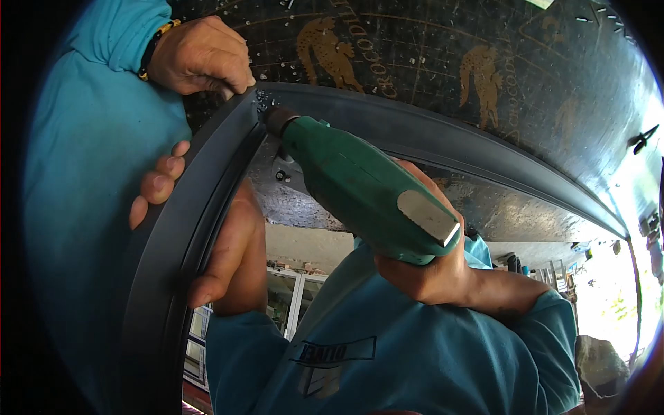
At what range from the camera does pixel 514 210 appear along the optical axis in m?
0.331

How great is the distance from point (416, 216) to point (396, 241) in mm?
22

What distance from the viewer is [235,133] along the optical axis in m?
0.177

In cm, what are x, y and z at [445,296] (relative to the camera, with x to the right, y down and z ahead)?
(8.1, 8.0, 16.1)

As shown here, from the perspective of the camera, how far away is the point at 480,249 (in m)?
0.401

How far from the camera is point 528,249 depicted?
2.074 metres

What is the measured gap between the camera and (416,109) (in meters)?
0.203

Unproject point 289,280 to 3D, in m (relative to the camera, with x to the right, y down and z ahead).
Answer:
(-1.080, 1.332, 3.452)

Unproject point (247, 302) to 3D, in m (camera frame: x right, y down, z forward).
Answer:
(-0.127, 0.120, 0.218)

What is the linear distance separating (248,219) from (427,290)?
154 millimetres

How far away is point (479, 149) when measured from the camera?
8.74 inches

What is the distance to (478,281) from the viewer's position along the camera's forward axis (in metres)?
0.181

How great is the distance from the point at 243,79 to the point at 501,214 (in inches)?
18.07

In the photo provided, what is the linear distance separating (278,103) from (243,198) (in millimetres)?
108

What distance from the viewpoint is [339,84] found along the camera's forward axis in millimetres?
198

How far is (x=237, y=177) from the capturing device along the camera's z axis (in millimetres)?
169
